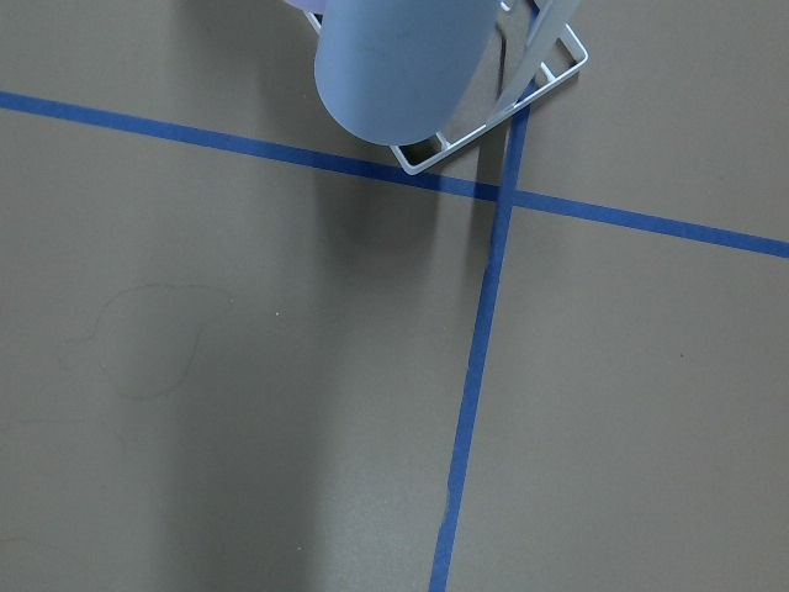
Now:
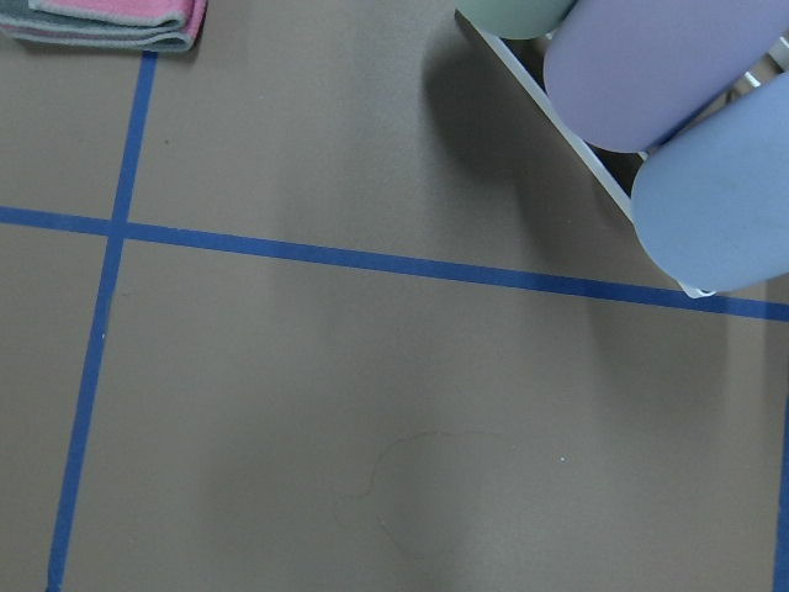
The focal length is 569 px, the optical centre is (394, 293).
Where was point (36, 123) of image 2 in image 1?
out of view
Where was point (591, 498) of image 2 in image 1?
[303, 350]
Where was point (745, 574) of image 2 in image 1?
[435, 421]
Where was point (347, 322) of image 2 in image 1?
[85, 176]
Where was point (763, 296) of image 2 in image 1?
[474, 177]
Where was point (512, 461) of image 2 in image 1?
[233, 313]
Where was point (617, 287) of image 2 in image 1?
[343, 161]
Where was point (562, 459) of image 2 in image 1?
[280, 313]
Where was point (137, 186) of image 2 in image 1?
out of view
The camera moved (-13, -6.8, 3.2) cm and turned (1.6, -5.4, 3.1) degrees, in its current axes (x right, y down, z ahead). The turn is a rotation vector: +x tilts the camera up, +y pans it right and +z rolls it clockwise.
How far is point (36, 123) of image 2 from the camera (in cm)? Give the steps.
Match in image 1: out of view, so can't triangulate
Depth by eye ≈ 34.9 cm
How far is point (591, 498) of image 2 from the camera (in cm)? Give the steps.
Match in image 1: (303, 350)
Lens distortion: small
Without the rotation = (303, 350) rotated by (-1.6, 5.4, -3.1) degrees = (361, 369)
Disparity in x = 361 − 591 = -230 px
Pixels from centre = 361 − 394 = -33 px
Depth = (focal length × move right − pixels from centre × move ahead) / disparity = (569 × (-13) − (-33) × 3.2) / (-230) = (-7397 − (-105.6)) / (-230) = -7291.4 / (-230) = 31.7 cm
